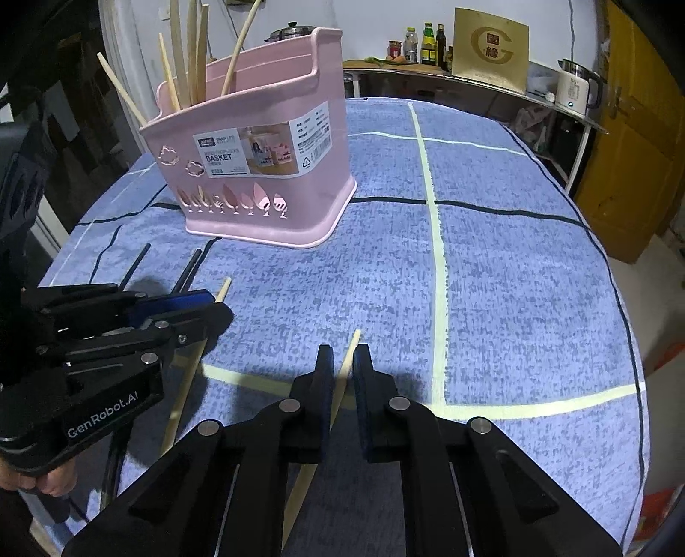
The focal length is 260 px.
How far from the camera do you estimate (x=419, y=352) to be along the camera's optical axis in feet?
0.407

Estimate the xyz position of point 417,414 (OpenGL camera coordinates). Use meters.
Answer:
(0.023, -0.038, -0.071)

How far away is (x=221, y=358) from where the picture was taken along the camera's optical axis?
13.2cm

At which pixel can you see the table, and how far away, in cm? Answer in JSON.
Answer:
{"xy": [514, 279], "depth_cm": 14.2}

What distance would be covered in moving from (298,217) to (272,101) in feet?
0.256

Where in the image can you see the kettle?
(574, 88)

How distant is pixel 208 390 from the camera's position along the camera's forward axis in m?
0.121

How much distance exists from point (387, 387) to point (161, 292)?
17.4 centimetres

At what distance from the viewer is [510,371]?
110mm

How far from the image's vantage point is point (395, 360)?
0.123m

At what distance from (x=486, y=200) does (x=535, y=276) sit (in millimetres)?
85

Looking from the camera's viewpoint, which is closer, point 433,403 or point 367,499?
point 367,499

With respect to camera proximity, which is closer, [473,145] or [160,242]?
[160,242]

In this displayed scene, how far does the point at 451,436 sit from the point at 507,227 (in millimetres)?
168

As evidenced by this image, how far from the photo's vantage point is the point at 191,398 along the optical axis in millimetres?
118

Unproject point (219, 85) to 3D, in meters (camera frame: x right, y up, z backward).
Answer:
(-0.088, 0.147, -0.134)

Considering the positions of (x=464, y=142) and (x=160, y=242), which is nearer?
(x=160, y=242)

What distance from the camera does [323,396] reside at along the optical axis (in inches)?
3.33

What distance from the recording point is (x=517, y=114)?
849mm

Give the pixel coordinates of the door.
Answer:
[634, 142]
